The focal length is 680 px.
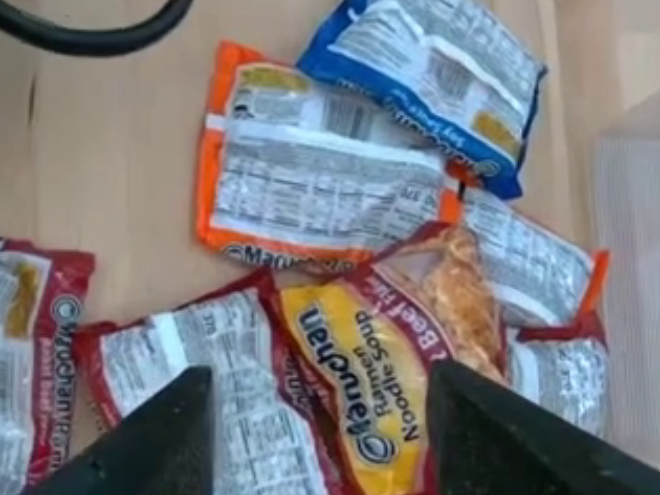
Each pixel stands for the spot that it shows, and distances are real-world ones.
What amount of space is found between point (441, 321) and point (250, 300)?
0.099 meters

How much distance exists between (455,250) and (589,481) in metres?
0.287

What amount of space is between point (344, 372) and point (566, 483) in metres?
0.277

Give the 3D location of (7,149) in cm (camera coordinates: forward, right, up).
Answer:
(34.7, -17.3, 5.2)

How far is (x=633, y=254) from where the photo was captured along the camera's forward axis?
46.8cm

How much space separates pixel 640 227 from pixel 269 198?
260 millimetres

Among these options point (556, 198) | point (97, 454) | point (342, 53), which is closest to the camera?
point (97, 454)

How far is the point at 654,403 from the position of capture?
0.456 meters

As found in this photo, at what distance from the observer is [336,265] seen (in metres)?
0.374

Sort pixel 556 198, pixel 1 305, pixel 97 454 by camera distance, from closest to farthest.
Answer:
1. pixel 97 454
2. pixel 1 305
3. pixel 556 198

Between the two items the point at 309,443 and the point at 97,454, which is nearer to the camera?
the point at 97,454

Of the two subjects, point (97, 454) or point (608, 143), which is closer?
point (97, 454)

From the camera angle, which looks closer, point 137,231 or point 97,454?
point 97,454

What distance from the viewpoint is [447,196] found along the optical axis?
396 mm

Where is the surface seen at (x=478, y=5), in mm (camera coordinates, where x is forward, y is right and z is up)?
(421, 86, 143)

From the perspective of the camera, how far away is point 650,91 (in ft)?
1.634

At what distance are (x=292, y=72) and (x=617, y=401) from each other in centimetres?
28.9

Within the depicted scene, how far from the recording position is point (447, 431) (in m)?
0.098

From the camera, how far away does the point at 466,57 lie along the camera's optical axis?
39.6cm

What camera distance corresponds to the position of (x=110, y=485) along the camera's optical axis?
6.3 centimetres

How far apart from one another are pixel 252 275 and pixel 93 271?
85 mm

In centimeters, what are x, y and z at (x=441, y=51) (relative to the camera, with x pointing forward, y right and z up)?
(39.2, 6.0, 10.8)

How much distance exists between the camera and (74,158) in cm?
35.8
